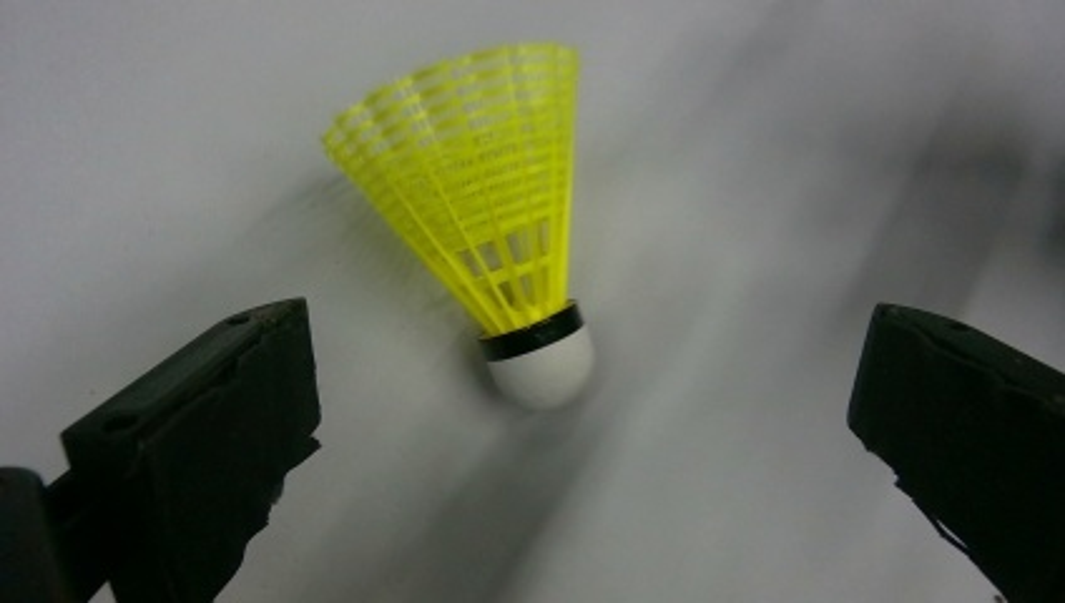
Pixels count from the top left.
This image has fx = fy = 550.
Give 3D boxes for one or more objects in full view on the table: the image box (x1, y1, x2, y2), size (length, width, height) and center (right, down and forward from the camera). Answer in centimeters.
yellow shuttlecock: [324, 43, 593, 407], [6.9, 5.2, 5.9], [-1.4, -0.8, 12.8] cm

